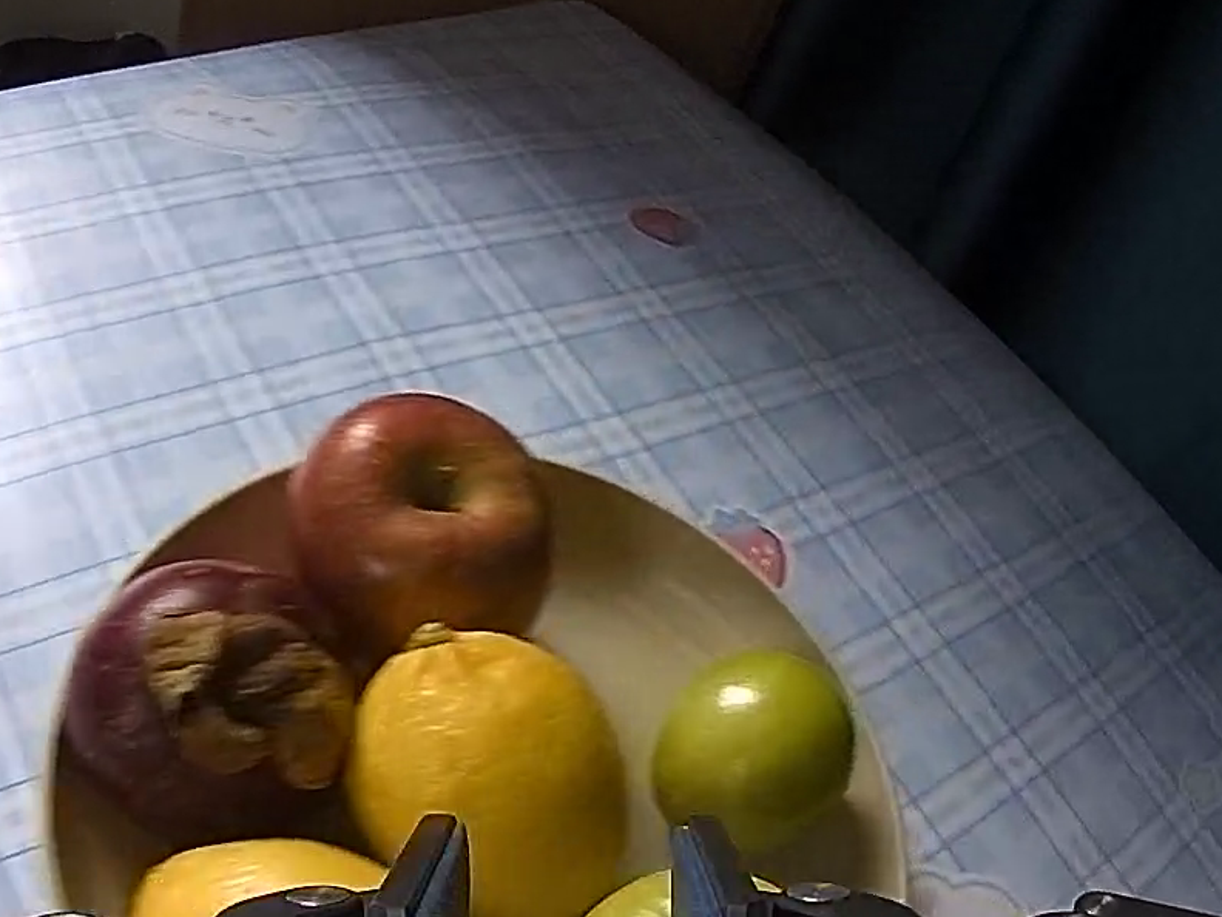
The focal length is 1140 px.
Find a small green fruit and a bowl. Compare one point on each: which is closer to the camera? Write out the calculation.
Small green fruit: at (755, 755), depth ≈ 24.3 cm
Bowl: at (670, 531), depth ≈ 28.4 cm
Depths: 24.3 < 28.4
Closer: small green fruit
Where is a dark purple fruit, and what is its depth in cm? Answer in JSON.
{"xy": [199, 717], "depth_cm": 18.6}
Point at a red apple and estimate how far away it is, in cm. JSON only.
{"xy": [423, 516], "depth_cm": 21.9}
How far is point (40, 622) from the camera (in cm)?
23.9
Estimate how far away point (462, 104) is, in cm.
44.1
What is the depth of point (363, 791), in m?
0.201
